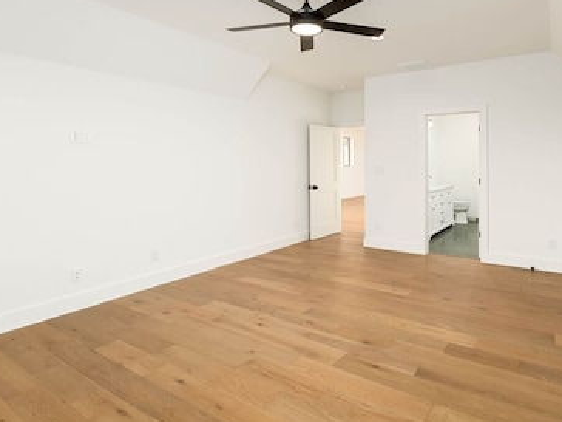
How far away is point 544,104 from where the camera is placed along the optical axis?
3869 millimetres

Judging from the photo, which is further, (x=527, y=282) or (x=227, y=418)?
(x=527, y=282)

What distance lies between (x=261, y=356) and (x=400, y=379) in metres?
0.98

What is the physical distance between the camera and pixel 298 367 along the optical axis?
2567 millimetres

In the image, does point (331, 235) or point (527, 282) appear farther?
point (331, 235)

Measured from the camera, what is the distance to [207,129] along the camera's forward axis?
4.72m

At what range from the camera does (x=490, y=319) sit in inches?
119

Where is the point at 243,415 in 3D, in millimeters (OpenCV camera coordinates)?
(-177, 1094, 2163)

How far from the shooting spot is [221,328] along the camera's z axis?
322 centimetres

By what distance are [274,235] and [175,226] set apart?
5.67 feet

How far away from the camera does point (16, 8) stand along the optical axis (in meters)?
2.79

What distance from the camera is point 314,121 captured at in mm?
6296

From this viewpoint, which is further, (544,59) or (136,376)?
(544,59)

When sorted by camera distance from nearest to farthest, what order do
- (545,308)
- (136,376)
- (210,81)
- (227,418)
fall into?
(227,418) < (136,376) < (545,308) < (210,81)

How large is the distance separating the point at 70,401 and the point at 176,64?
3138 mm

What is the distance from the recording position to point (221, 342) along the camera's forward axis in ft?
9.82

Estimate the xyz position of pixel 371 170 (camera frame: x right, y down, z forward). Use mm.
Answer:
(1487, -674, 5500)

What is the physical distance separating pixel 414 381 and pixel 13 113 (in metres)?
3.78

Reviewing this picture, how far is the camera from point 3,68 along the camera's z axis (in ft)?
10.4

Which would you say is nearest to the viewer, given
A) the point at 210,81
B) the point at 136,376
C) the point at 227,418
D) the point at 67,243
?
the point at 227,418

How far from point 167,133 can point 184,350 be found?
2489 mm

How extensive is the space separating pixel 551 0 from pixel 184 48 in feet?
11.4

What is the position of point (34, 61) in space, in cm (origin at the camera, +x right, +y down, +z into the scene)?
(-216, -137, 331)
